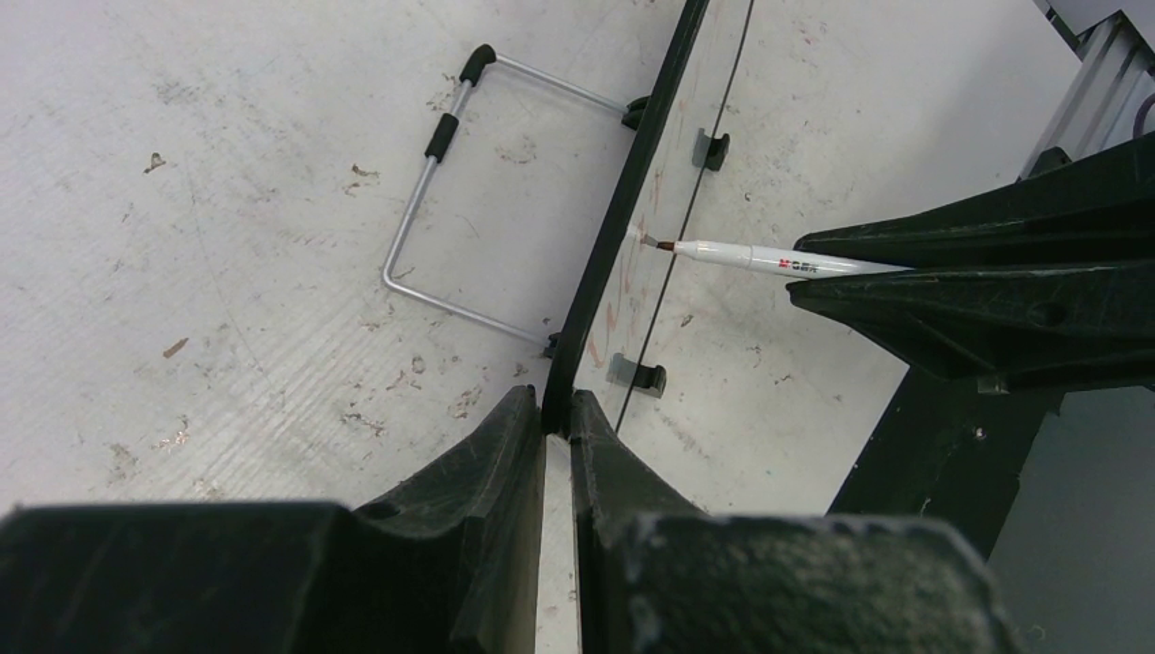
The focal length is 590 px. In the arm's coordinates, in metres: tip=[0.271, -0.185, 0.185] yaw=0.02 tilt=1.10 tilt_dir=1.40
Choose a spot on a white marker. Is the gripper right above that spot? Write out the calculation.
White marker: pixel (763, 259)
Going straight down, the gripper lands at: (451, 423)
Error right in the picture: about 0.094 m
Error up in the picture: about 0.058 m
Picture right, in the arm's axes = (cos(yaw), sin(yaw)) = (cos(0.02), sin(0.02)) = (1.000, 0.020)
Picture up, in the arm's axes = (-sin(yaw), cos(yaw)) = (-0.020, 1.000)
Move = error right * picture right + error up * picture up = 0.094 * (1.000, 0.020) + 0.058 * (-0.020, 1.000) = (0.093, 0.060) m
Goal = tip + move = (0.271, -0.185) + (0.093, 0.060) = (0.364, -0.125) m
Distance to move = sqrt(0.093^2 + 0.060^2) = 0.111 m
Lined up (within 0.02 m)? 0.111 >= 0.02, so no
